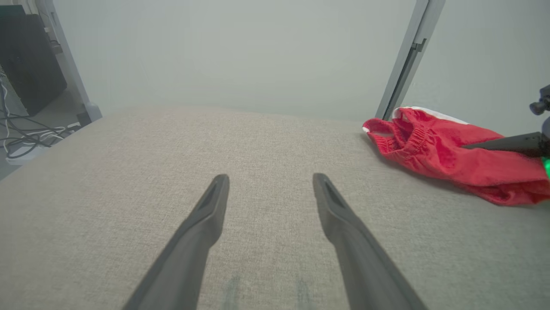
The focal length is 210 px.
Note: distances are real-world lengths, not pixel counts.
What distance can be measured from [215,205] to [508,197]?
1.036 ft

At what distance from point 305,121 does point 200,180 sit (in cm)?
23.2

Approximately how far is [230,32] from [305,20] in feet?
0.651

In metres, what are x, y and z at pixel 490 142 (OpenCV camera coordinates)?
(0.256, -0.026, 0.238)

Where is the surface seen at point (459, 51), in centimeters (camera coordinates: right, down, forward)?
(51.0, -31.0, 55.7)

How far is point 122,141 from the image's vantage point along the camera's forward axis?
0.959 feet

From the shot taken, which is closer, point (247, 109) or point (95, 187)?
point (95, 187)

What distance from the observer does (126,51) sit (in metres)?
0.595

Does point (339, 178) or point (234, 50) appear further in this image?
point (234, 50)

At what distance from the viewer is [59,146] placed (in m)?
0.284

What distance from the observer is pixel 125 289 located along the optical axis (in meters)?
0.143

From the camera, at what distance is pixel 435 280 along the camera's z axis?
157 mm

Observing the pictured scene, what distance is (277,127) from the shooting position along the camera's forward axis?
351 mm

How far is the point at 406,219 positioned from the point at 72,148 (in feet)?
1.356

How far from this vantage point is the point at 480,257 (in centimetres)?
17.2

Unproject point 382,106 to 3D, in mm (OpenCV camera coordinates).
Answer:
(338, -182, 653)

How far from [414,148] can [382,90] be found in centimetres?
47.1

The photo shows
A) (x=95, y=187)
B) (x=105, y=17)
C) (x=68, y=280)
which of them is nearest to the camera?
(x=68, y=280)

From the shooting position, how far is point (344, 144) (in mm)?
311

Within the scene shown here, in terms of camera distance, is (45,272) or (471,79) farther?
(471,79)

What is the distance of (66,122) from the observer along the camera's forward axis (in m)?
0.955

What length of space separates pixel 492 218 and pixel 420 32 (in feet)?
1.820

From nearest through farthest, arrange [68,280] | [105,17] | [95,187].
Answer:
[68,280], [95,187], [105,17]
